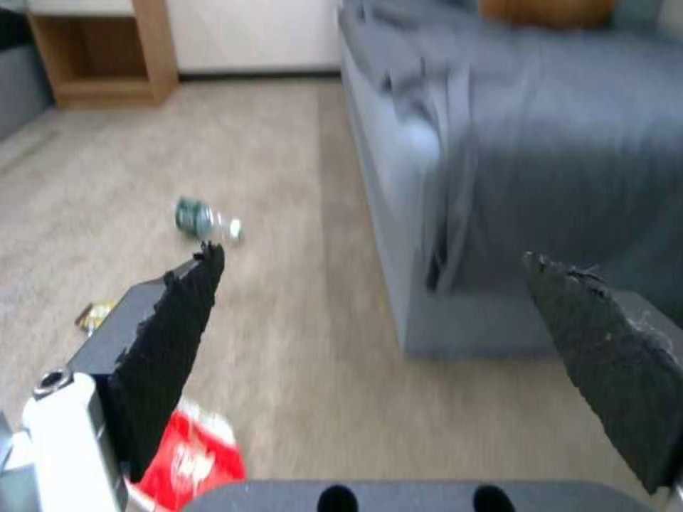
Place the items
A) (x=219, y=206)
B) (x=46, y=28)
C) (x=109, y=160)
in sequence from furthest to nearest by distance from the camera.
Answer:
(x=46, y=28)
(x=109, y=160)
(x=219, y=206)

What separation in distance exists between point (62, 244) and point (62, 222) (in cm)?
9.0

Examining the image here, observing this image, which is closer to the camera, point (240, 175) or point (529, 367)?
point (529, 367)

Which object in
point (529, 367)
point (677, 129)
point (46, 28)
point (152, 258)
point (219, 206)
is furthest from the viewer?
point (46, 28)

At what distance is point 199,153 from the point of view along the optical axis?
1.160 m

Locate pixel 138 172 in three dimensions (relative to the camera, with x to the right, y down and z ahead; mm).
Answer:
(-623, -197, 1058)

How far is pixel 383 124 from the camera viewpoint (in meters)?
0.491

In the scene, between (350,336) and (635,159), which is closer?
(635,159)

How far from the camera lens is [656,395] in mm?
71

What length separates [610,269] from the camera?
44.8cm

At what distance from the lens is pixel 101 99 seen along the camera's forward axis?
145.4 centimetres

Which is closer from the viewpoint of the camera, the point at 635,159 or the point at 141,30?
the point at 635,159

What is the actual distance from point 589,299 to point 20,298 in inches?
35.93

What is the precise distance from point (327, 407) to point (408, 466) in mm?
130

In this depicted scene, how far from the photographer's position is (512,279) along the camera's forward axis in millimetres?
450

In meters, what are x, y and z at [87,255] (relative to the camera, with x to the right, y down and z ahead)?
(-0.569, -0.004, 0.772)

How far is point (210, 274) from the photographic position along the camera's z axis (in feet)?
0.347

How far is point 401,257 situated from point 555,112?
9.53 inches

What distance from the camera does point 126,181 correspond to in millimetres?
1021

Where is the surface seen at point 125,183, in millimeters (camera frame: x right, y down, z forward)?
(-635, -166, 1014)

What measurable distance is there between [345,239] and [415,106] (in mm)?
418

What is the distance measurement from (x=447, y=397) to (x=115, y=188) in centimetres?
98.7

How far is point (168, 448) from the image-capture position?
0.428 meters
